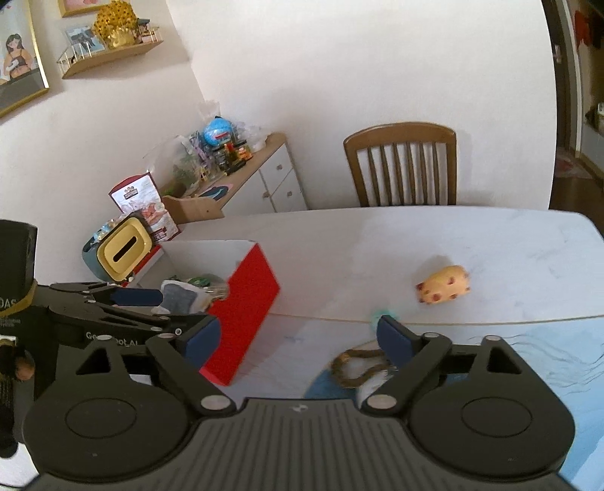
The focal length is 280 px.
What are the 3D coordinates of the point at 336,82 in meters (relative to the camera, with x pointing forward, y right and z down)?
(1.009, 0.156, -0.697)

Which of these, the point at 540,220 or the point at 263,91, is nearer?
the point at 540,220

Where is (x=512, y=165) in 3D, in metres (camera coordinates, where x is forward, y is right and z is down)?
(0.953, 0.951, -0.385)

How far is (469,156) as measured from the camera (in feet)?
3.332

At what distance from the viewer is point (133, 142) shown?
88.7cm

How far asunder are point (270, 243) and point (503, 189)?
3.684ft

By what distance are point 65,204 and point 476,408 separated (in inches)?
39.80

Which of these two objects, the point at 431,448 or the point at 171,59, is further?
the point at 171,59

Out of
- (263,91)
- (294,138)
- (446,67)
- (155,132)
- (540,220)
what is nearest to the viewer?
(540,220)

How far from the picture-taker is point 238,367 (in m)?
0.399

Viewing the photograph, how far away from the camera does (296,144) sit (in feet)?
4.133

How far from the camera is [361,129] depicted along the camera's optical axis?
43.95 inches

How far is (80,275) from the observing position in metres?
0.718

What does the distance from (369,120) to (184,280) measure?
0.957 meters

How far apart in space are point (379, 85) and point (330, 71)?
0.673 feet

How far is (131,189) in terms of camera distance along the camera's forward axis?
28.12 inches

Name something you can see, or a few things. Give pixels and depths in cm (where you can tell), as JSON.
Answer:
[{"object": "yellow-topped tissue box", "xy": [121, 255], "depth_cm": 68.1}, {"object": "snack bag", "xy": [145, 206], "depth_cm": 74.6}, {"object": "red box", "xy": [245, 314], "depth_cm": 41.9}, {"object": "blue mat", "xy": [547, 359]}, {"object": "pig toy", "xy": [444, 289], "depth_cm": 35.1}]

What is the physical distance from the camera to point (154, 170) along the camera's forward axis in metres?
0.885
